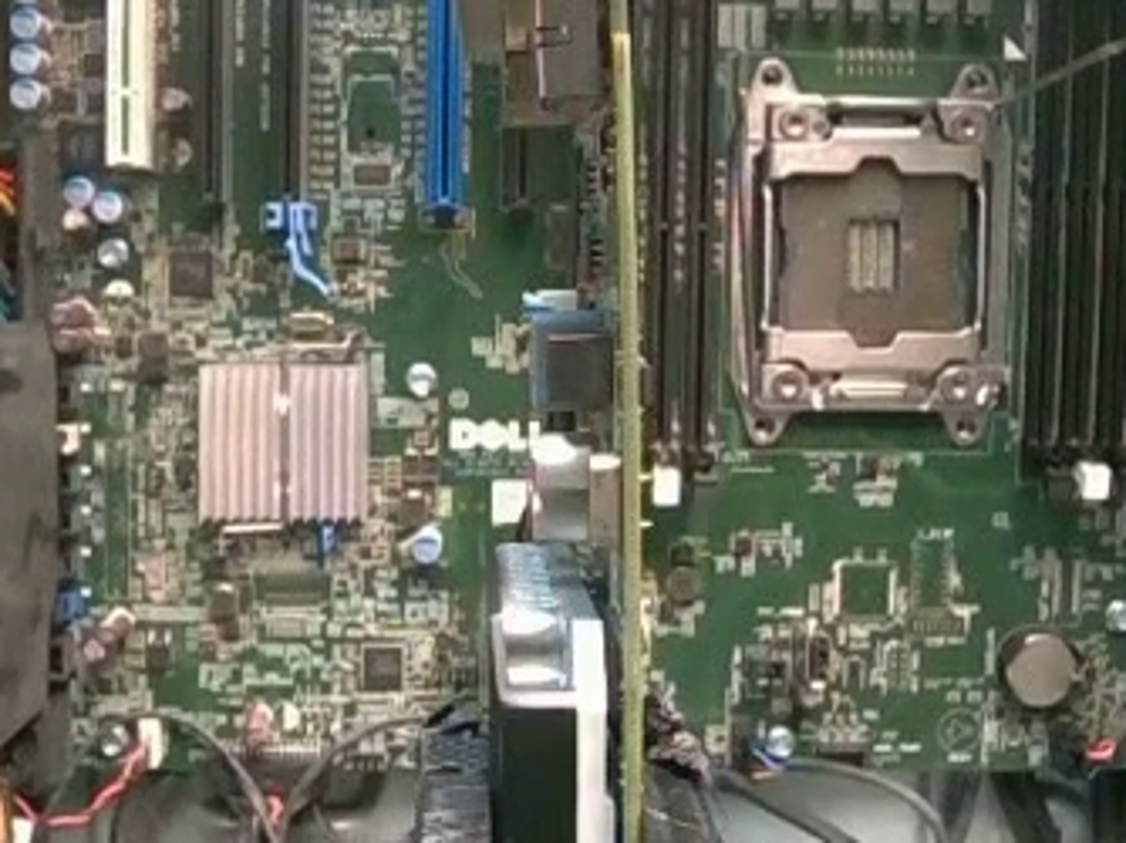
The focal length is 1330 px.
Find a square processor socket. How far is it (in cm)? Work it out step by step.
Location: (874, 241)
Edge pixels: (868, 411), (873, 98)
Size in the image = sqrt((873 - 868)^2 + (411 - 98)^2) = 313 px
Actual size ≈ 8.4 cm
Depth = focal length * actual size / size in the image = 1330 * 8.4 / 313 = 35.7 cm
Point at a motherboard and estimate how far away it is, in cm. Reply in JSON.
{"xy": [328, 291], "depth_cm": 35.4}
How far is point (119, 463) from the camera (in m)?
0.356
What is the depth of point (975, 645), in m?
0.368
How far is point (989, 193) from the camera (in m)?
0.357
